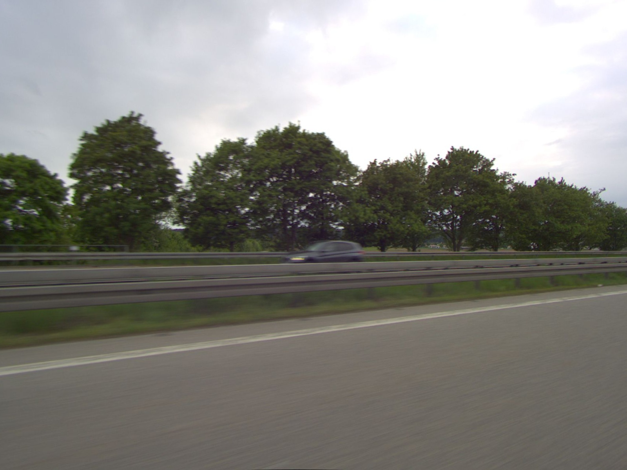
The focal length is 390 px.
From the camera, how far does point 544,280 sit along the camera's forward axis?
43.7 ft

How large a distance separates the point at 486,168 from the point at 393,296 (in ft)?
127

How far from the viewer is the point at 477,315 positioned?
26.1ft

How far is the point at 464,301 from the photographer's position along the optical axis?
31.5 feet

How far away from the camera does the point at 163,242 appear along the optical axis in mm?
68989

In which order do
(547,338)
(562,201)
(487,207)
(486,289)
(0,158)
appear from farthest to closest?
1. (562,201)
2. (487,207)
3. (0,158)
4. (486,289)
5. (547,338)

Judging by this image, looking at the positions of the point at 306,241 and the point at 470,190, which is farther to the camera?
the point at 470,190

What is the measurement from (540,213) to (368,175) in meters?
22.7

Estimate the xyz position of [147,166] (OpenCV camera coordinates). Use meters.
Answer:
(-11.14, -4.43, 25.44)

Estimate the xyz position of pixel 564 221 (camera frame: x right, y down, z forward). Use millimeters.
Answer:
(31737, -1625, 50167)

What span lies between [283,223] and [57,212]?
69.4ft

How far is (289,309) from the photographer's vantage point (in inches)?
304

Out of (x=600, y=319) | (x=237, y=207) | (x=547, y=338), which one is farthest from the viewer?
(x=237, y=207)

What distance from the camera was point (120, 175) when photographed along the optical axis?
28796 mm

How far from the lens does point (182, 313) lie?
21.9 feet

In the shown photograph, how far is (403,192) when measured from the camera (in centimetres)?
3623

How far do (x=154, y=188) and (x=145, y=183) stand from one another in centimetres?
57

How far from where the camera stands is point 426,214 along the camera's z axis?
43.3 m

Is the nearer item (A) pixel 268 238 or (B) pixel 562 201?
(A) pixel 268 238

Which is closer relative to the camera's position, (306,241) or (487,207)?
(306,241)

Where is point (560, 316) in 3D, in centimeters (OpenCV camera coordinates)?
(504, 160, 808)

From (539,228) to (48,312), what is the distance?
183 feet

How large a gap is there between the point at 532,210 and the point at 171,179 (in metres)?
41.0
